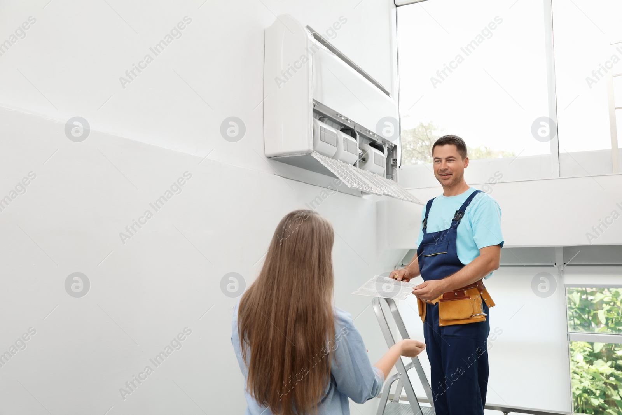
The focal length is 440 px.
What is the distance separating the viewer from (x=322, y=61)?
2.03m

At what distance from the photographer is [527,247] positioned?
9.69 ft

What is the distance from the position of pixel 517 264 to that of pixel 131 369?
2.75 metres

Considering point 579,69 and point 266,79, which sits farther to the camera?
point 579,69

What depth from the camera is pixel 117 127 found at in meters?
1.26

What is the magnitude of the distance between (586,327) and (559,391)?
0.48m

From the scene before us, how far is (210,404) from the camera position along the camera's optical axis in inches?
60.3

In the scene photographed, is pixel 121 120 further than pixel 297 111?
No

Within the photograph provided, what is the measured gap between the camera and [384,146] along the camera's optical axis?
294 centimetres

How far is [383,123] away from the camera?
9.23ft

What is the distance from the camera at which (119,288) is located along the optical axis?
1.21 metres

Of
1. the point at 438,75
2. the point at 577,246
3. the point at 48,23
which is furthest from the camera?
the point at 438,75

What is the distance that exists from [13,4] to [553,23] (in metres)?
3.44

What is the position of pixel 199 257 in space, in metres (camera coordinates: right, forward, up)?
(-0.38, 1.50, -0.17)

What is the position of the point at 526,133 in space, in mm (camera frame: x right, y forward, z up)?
(1586, 3248, 544)

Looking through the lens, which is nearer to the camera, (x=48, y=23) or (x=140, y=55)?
(x=48, y=23)

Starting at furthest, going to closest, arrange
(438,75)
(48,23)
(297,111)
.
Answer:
(438,75) → (297,111) → (48,23)

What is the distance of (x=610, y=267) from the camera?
116 inches

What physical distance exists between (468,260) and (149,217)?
1.21 m

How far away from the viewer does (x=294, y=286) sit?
100 cm

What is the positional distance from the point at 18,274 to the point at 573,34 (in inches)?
143

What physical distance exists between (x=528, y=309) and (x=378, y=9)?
2.46 m

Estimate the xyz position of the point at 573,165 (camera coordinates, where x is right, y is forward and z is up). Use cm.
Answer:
(184, 309, 30)
